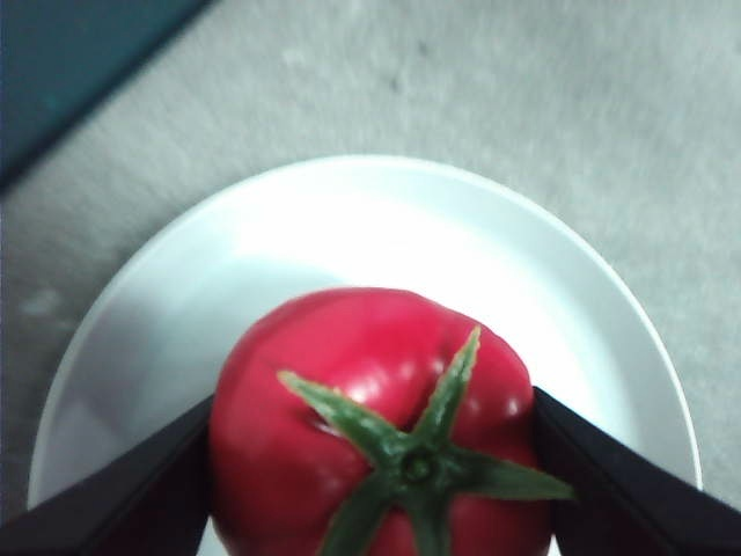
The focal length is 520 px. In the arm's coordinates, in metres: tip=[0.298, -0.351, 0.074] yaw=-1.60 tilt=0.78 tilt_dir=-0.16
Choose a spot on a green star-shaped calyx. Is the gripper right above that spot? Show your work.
Green star-shaped calyx: at (418, 456)
Where the gripper would land: (383, 404)
Error right in the image ≈ 0.002 m
Error up in the image ≈ -0.014 m
Image right, in the arm's axes = (cos(yaw), sin(yaw)) = (cos(-1.60), sin(-1.60)) = (-0.029, -1.000)
Image up, in the arm's axes = (-sin(yaw), cos(yaw)) = (1.000, -0.029)
Move = error right * image right + error up * image up = 0.002 * (-0.029, -1.000) + (-0.014) * (1.000, -0.029) = (-0.014, -0.002) m
Goal = tip + move = (0.298, -0.351) + (-0.014, -0.002) = (0.284, -0.353) m
Length of the move = sqrt((-0.014)^2 + (-0.002)^2) = 0.014 m
Lined up (within 0.02 m)? 0.014 < 0.02, so yes
